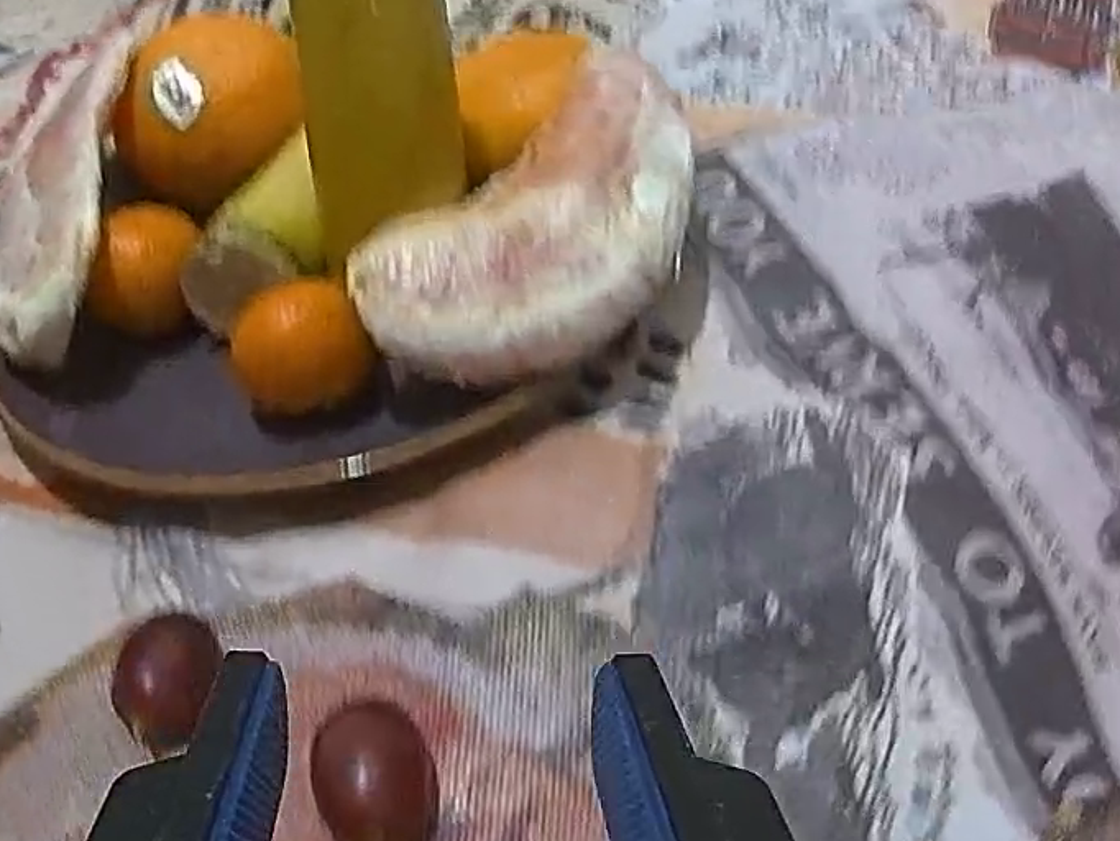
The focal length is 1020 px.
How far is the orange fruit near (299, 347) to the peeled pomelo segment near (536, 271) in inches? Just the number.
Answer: 2.1
